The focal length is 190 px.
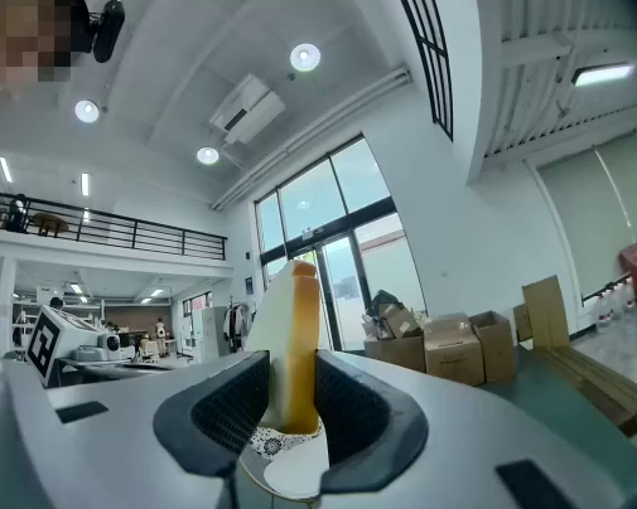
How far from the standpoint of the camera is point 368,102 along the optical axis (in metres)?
3.388

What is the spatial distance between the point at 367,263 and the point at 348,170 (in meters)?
2.042

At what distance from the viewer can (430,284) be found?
2.769 meters

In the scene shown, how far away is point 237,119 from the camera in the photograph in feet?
9.924

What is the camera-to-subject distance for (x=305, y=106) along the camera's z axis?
409.0cm

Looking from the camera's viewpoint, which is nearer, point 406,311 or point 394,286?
point 406,311

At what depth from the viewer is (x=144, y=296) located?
4.754 metres

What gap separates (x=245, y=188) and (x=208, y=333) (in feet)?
13.745

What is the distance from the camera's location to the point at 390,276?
10.863 ft

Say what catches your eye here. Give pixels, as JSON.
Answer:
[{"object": "slice", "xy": [295, 342]}]

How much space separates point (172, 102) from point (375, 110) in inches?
176.88

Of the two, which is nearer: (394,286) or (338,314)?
(394,286)

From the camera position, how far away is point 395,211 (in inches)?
132.85

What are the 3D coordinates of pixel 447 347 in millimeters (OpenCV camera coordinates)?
(1300, 899, 1633)

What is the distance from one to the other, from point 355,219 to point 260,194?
2.840m

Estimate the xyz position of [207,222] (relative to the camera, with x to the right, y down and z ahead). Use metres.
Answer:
(-3.215, -0.965, 4.928)

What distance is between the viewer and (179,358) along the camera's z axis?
5.356 metres
